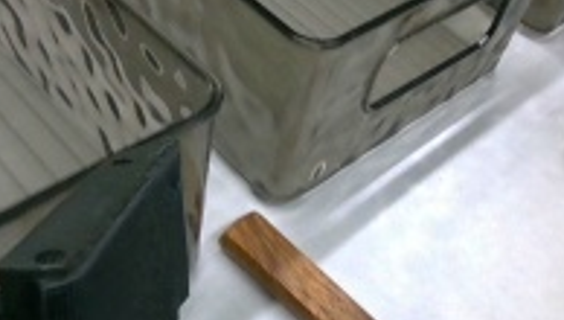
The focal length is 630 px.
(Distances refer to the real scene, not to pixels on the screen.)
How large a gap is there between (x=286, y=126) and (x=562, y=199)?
12.9 centimetres

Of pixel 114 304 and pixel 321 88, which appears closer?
pixel 114 304

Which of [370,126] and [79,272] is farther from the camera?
[370,126]

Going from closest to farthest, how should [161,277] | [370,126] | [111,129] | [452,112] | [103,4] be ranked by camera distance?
[161,277], [103,4], [111,129], [370,126], [452,112]

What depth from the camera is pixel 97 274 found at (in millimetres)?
70

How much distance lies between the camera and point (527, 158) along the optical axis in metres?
0.264

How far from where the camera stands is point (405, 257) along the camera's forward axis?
222mm

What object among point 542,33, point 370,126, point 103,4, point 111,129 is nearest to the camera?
point 103,4

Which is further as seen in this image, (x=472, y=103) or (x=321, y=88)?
(x=472, y=103)

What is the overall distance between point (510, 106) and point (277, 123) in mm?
138

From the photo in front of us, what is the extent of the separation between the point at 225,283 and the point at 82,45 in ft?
0.284

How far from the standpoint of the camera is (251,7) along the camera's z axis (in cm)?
18.0

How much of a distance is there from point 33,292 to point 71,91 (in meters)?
0.170

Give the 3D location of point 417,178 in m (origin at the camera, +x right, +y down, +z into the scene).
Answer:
(0.054, 0.007, 0.248)

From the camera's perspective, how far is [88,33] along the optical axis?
19.4 cm

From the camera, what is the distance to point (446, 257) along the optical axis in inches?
8.84

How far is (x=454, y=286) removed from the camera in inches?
8.54

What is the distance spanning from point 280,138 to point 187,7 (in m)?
0.052

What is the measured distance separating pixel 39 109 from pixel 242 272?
9.8cm

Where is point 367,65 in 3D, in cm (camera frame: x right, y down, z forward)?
(2.7, -3.0, 19.5)

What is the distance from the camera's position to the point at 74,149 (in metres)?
0.230

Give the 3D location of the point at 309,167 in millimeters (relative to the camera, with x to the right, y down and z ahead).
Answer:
(10, 2, 219)

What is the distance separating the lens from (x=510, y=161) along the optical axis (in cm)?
26.1
